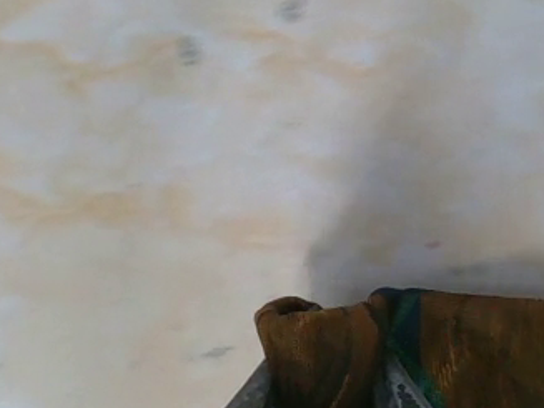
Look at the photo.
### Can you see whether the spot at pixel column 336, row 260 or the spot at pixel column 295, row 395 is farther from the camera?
The spot at pixel column 336, row 260.

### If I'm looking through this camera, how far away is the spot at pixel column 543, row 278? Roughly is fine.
Roughly 15 cm.

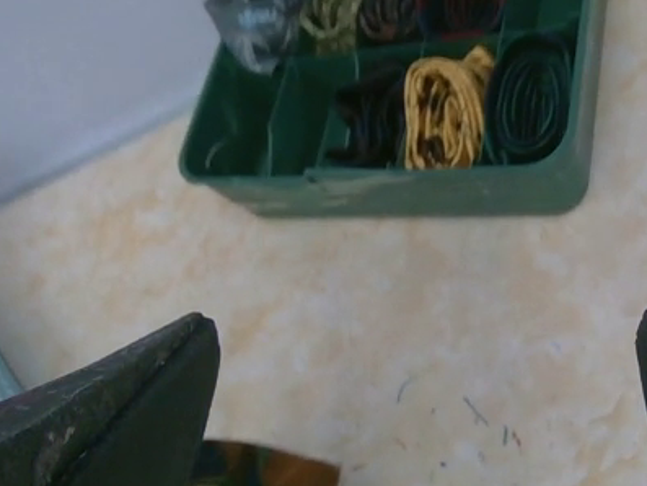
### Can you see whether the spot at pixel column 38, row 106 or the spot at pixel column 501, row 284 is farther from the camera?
The spot at pixel column 38, row 106.

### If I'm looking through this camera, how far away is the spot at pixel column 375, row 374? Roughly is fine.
Roughly 49 cm.

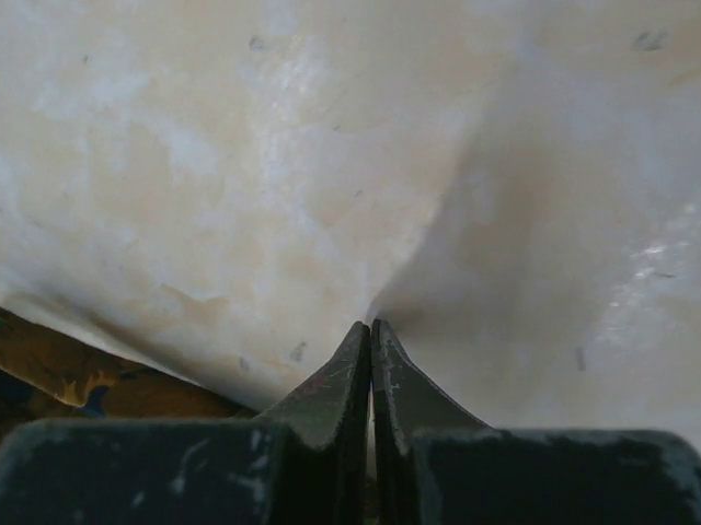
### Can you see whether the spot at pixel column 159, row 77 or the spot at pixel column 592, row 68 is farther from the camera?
The spot at pixel column 159, row 77.

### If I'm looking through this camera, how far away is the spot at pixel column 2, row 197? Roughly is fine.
Roughly 20 cm.

